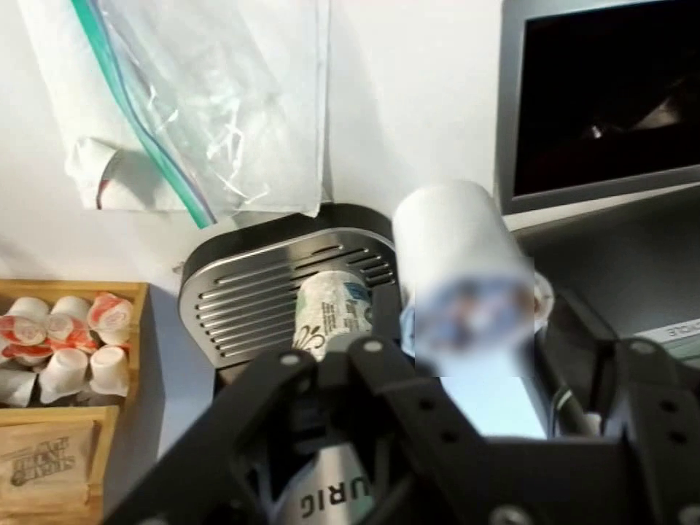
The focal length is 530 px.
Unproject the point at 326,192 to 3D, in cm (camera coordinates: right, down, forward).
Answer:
(-1.9, -5.7, 43.8)

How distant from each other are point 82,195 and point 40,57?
9.3 centimetres

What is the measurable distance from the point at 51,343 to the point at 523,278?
1.448ft

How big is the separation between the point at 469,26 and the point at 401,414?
1.103 feet

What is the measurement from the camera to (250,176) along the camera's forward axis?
16.33 inches

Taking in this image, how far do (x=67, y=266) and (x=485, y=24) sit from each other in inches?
14.96

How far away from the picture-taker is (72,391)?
46.0cm

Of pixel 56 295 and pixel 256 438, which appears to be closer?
pixel 256 438

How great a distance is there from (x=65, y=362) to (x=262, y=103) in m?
0.272

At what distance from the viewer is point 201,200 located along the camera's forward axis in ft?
1.352

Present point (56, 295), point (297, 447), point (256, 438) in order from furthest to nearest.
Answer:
point (56, 295) → point (297, 447) → point (256, 438)

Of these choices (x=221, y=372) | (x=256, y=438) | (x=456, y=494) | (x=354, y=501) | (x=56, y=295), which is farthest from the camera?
(x=221, y=372)

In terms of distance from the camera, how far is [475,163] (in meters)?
0.434

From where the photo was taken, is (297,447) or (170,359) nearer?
(297,447)

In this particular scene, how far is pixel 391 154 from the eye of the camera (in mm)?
421

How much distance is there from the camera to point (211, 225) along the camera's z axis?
42.2cm

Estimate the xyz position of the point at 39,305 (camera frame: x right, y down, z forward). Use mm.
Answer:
(-258, 36, 460)

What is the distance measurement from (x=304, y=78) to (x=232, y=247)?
0.143m

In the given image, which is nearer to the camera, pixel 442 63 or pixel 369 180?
pixel 442 63

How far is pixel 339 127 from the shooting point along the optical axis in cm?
40.1

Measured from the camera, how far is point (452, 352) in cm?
15.3

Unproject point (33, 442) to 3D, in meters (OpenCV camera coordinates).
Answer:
(-0.208, 0.119, 0.363)

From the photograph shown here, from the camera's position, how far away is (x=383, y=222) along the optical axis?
0.448 meters
